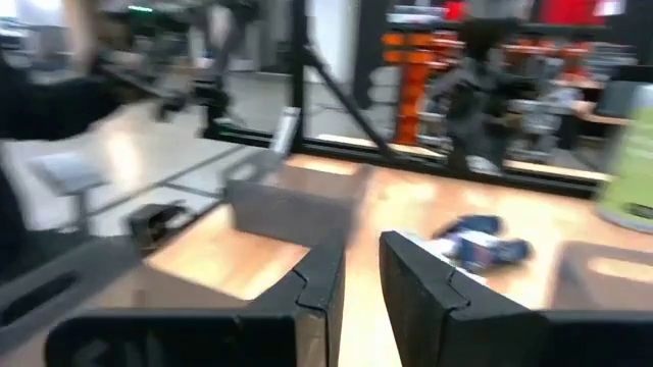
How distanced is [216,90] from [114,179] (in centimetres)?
236.4

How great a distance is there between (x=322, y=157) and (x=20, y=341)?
1.938ft

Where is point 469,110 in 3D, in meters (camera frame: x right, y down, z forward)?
(0.183, -0.097, 0.421)

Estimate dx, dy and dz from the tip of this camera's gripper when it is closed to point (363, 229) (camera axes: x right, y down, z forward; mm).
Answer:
(43, 46, 376)

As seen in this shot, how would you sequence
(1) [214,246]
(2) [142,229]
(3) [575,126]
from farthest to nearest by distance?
(3) [575,126] → (1) [214,246] → (2) [142,229]

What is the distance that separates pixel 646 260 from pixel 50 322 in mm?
532

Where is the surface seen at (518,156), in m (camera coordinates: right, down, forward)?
(1.259, -0.194, 2.150)

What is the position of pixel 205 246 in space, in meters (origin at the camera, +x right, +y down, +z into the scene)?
(-0.160, 0.080, 0.434)

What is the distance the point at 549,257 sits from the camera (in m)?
0.439

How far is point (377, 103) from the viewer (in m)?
2.833

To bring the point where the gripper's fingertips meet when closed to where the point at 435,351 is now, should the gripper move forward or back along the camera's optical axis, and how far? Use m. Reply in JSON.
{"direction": "back", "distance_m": 0.046}

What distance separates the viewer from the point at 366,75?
12.530 ft

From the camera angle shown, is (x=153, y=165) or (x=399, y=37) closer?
(x=399, y=37)

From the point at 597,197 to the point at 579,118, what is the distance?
1.683m

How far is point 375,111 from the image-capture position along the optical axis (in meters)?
2.869

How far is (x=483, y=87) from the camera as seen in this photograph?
419 mm

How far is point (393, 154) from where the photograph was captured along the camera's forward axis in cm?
71.9

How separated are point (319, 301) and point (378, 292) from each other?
12.71 inches

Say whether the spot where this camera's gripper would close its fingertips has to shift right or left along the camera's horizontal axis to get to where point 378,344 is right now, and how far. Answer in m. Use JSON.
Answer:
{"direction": "right", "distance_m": 0.036}

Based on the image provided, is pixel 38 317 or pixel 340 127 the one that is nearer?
pixel 38 317

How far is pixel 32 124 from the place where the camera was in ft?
1.678

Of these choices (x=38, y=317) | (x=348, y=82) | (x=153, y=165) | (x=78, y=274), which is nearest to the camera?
(x=38, y=317)

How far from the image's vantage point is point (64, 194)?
71.1cm

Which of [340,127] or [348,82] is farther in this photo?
[348,82]

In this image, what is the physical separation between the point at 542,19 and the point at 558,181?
1757 mm

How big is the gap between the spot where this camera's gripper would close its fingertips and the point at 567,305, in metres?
0.287

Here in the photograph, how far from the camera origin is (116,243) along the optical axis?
298 millimetres
